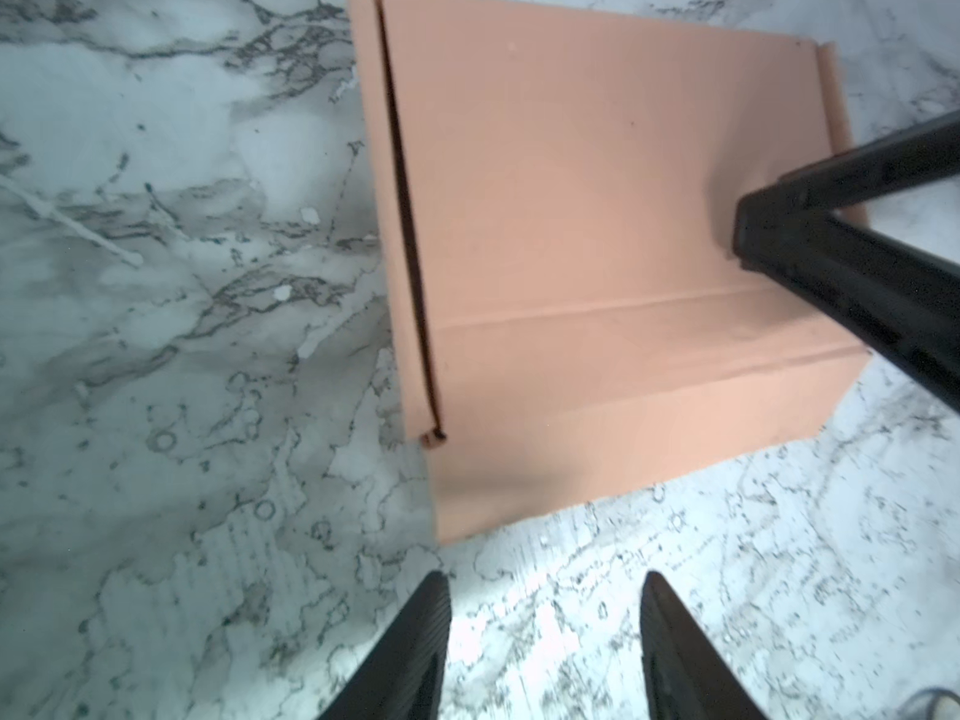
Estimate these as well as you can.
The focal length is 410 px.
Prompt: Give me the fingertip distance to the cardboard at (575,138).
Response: 0.101m

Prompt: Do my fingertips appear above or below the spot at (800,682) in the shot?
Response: above

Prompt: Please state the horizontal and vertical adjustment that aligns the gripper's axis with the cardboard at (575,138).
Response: right: 0.009m / up: 0.087m

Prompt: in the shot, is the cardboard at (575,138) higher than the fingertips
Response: yes

